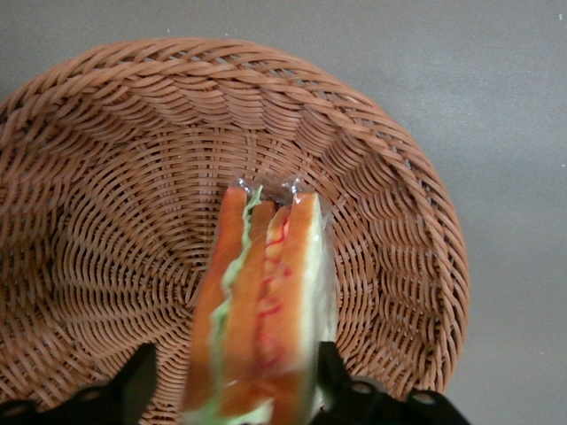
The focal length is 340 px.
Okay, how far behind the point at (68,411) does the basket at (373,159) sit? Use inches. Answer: 3.2
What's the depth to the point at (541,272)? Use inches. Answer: 9.5
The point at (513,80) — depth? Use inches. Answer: 8.1
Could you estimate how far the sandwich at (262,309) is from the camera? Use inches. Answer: 5.5
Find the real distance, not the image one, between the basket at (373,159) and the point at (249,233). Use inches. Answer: 2.9
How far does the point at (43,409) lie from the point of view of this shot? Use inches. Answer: 8.3
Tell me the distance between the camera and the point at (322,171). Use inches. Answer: 8.0
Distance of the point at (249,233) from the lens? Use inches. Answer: 6.4
